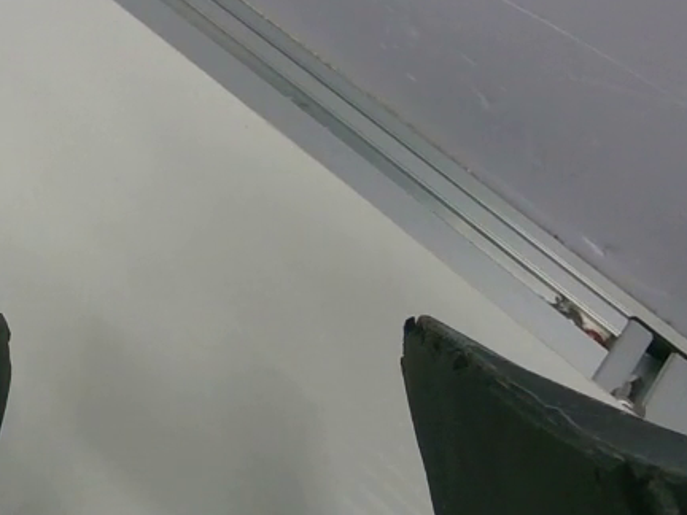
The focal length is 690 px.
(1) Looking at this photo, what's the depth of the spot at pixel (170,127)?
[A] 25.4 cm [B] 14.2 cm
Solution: [A]
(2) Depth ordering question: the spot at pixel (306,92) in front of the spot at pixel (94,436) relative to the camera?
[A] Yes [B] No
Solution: [B]
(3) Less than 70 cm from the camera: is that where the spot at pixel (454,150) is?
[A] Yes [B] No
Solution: [A]
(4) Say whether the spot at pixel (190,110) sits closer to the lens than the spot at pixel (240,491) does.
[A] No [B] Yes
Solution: [A]
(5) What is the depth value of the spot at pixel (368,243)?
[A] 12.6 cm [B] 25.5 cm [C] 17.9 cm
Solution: [B]
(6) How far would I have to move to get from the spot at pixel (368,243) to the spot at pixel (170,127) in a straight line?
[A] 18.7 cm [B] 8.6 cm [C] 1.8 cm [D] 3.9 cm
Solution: [B]
